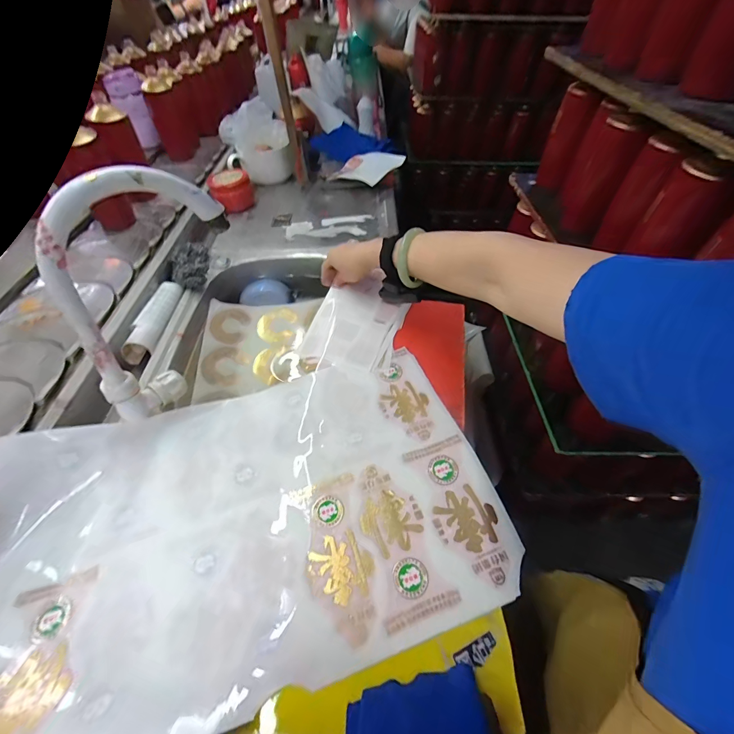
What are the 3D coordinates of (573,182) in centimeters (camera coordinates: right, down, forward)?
(45.9, -40.9, 75.0)

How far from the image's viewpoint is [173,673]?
293 mm

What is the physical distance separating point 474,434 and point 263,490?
75.1 centimetres

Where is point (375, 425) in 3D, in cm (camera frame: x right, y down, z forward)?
(1.1, 7.6, 43.8)

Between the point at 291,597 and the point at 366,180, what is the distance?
3.046ft

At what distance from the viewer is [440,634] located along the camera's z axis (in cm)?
30.2

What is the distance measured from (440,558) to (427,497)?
60 mm

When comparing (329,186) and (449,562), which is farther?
(329,186)

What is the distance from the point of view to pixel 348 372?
19.63 inches

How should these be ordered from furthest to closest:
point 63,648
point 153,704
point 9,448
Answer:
point 9,448, point 63,648, point 153,704

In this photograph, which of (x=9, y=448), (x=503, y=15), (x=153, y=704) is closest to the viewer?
(x=153, y=704)

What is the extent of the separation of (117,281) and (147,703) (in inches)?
24.72

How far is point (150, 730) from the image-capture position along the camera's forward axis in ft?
0.874

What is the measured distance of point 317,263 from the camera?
28.08 inches

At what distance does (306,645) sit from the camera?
0.304 metres

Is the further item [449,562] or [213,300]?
[213,300]

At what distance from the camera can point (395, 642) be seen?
30.1 cm

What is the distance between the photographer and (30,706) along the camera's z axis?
0.281 metres

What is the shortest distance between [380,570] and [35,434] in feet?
1.367

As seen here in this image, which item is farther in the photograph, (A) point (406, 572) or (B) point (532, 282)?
(A) point (406, 572)

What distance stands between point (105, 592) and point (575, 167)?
1.026 m

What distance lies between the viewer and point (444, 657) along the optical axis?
11.45 inches

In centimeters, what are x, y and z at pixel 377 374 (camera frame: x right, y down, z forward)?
(1.6, 1.1, 49.2)
